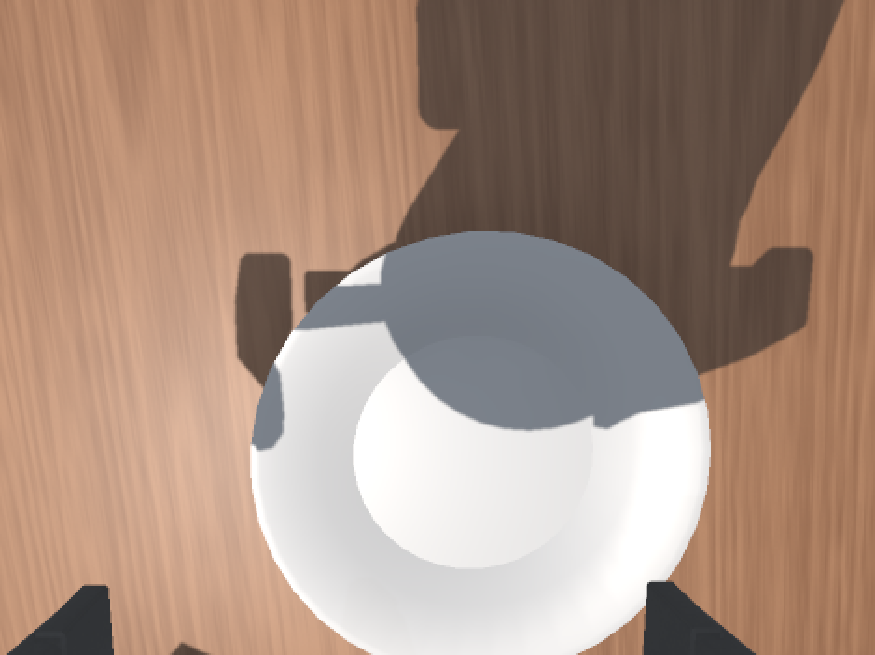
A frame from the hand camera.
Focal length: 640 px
Left or right: where is the plate at (480, 454) relative to the jaws?
Answer:
right
Looking at this frame, how far are the fingertips from point (749, 118)? Roughly is fine.
Answer:
198 mm
Estimate the vertical offset, in the gripper's frame, from the end-effector axis to the plate at (480, 454). Roughly is fine.
Answer:
up 6 mm
The plate at (480, 454) — how far ahead of the fingertips along the approach axis? Roughly is fine.
Answer:
106 mm
